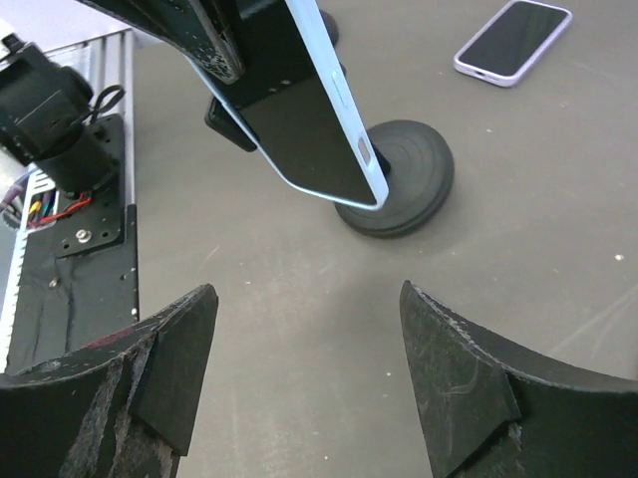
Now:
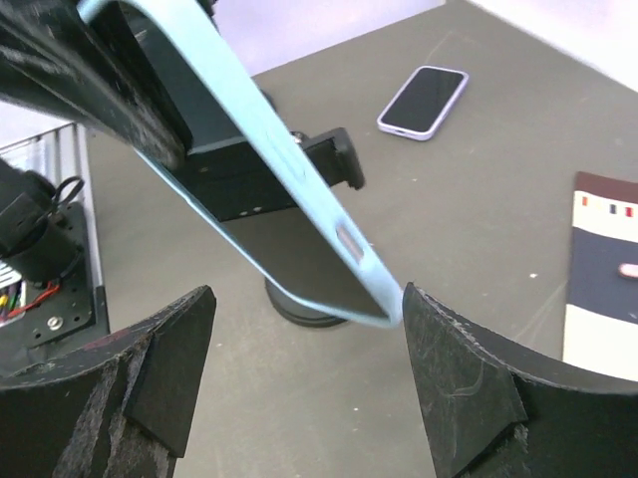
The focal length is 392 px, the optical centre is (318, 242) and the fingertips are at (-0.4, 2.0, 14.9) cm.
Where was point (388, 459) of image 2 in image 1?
[417, 434]
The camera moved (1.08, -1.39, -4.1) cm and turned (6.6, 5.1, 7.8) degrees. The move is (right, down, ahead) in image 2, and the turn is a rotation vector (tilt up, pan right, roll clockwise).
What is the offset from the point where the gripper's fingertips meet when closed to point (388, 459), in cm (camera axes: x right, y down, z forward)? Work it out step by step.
Same point in image 1: (417, 434)
Lens distortion: small
Corrected for the turn = (417, 434) rotated by (-6.6, -5.1, -7.8) degrees = (415, 474)
Disparity in x = 415 − 388 = 27 px
Pixels from centre = 415 − 318 = 97 px
Depth = (focal length × move right − pixels from centre × move ahead) / disparity = (392 × 1.08 − 97 × (-4.1)) / 27 = (423.36 − (-397.7)) / 27 = 821.06 / 27 = 30.4 cm
Right of the camera ≈ 5.4 cm
Down from the camera ≈ 17.1 cm
From the fingertips = (right, down, depth) − fingertips = (5.4, 17.1, 30.4) − (-0.4, 2.0, 14.9) = (5.8, 15.1, 15.5) cm
Between the fingers? no
